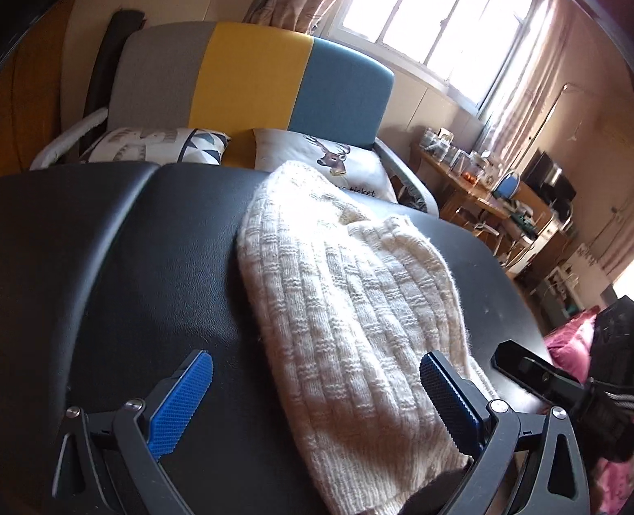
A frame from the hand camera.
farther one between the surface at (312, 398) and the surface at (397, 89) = The surface at (397, 89).
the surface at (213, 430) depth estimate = 16 centimeters.
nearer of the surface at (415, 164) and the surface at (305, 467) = The surface at (305, 467).
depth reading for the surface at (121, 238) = 25 centimeters.
